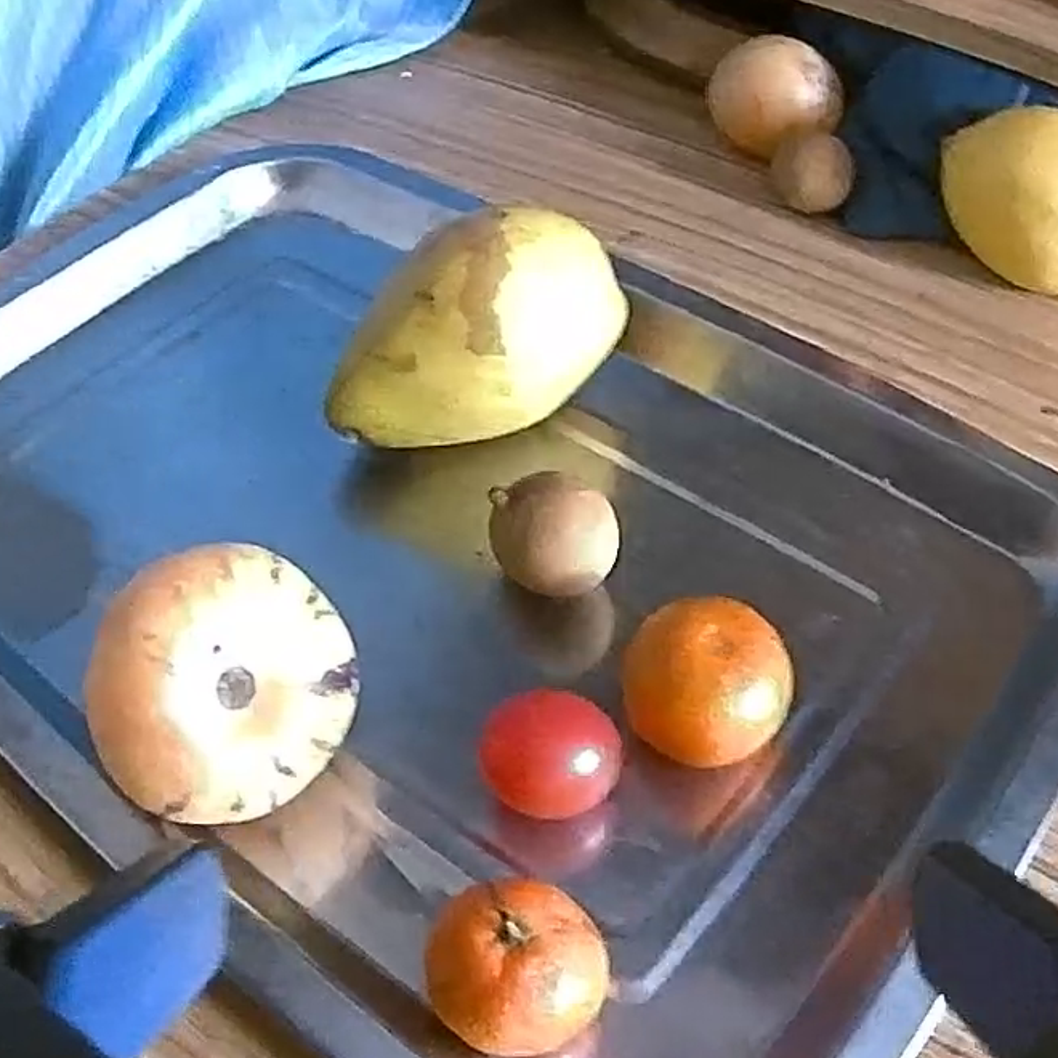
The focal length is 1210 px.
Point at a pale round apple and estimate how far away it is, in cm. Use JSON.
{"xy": [218, 691], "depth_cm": 19.5}
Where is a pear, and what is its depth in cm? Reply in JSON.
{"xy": [504, 306], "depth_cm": 25.6}
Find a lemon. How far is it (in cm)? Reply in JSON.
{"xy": [1047, 199], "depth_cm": 30.5}
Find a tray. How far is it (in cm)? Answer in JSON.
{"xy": [957, 603], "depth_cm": 25.6}
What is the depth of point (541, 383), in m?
0.267
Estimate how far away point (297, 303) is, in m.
0.326
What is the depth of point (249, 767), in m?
0.197
